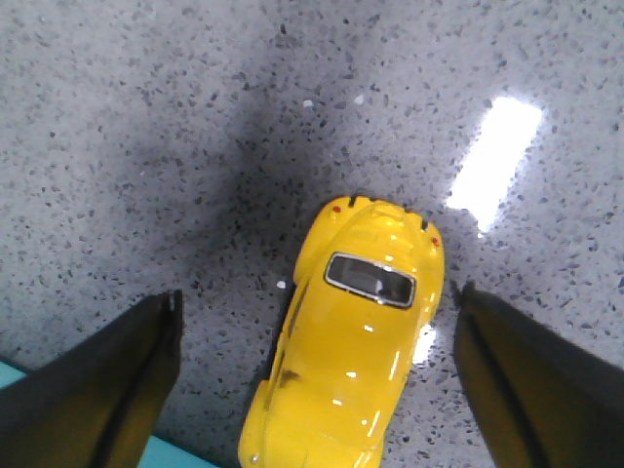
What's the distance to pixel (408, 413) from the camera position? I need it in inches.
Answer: About 7.0 inches
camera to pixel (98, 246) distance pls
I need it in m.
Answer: About 0.188 meters
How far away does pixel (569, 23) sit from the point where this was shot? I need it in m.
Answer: About 0.154 meters
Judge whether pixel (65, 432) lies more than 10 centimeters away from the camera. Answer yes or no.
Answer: No
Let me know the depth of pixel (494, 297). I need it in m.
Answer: About 0.101 meters
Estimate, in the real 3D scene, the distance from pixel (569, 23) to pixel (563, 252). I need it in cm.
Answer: About 7.4 centimeters
